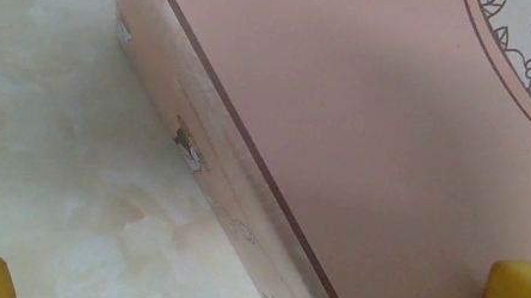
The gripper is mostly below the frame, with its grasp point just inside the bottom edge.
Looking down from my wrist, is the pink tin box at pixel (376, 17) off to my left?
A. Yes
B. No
B. No
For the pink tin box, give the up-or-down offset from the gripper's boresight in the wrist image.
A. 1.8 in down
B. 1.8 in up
B. 1.8 in up
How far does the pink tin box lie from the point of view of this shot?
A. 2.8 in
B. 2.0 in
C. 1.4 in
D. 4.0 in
D. 4.0 in
